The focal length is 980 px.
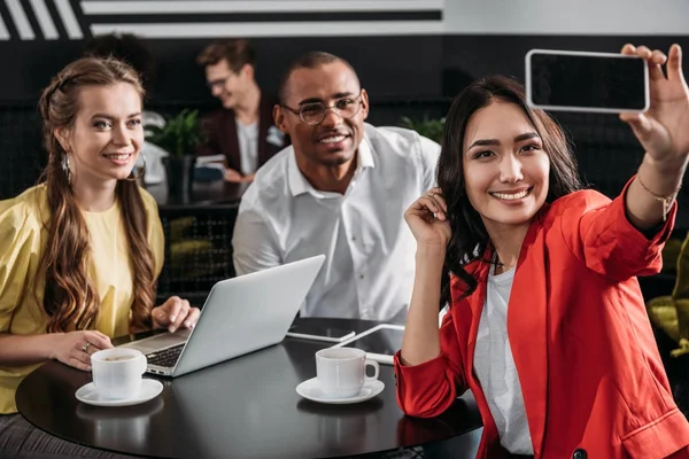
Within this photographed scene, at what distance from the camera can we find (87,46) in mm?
5844

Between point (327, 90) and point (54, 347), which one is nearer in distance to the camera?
point (54, 347)

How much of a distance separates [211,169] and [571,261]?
334cm

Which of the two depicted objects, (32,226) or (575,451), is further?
(32,226)

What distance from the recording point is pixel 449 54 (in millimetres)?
6629

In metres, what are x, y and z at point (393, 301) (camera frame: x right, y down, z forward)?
(0.15, 0.22, 3.06)

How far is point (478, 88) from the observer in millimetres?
1888

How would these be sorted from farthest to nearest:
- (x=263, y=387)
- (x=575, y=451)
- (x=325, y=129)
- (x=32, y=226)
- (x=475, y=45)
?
(x=475, y=45), (x=325, y=129), (x=32, y=226), (x=263, y=387), (x=575, y=451)

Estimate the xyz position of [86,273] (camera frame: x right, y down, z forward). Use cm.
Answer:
(-65, 11, 247)

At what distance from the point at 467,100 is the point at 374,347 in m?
0.69

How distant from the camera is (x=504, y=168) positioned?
70.1 inches

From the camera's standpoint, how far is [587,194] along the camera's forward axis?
1.74 meters

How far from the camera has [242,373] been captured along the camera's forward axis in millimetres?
2104

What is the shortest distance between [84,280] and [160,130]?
1904 mm

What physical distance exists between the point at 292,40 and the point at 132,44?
130 centimetres

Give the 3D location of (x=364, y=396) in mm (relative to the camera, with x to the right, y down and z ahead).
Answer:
(39, 321, 1878)

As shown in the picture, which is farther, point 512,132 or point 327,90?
point 327,90

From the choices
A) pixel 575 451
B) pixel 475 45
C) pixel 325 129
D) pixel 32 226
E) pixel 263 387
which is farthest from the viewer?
pixel 475 45

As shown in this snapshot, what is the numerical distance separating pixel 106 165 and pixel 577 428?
1.40 m

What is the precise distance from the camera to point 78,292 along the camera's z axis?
243cm

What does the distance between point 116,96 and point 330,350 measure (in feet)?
3.42

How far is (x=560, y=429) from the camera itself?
1.72 meters

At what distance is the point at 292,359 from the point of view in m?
2.21
